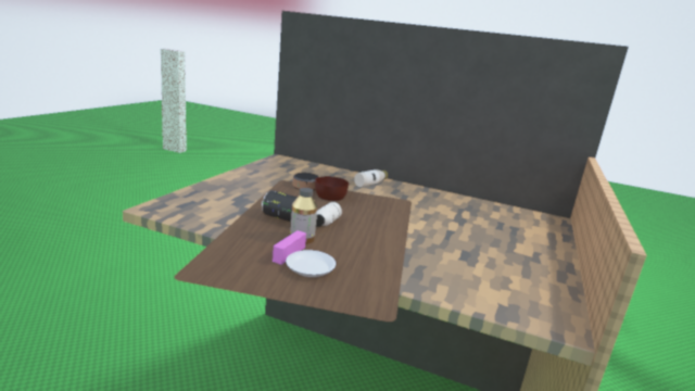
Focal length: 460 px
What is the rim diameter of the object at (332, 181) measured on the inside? 9.8cm
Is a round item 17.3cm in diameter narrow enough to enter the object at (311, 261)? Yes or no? no
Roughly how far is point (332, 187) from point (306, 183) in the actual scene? 11.2cm
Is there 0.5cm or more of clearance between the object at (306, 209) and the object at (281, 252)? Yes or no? yes
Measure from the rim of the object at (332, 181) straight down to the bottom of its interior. 4.5cm
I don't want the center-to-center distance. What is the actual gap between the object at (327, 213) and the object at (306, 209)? 4.0cm
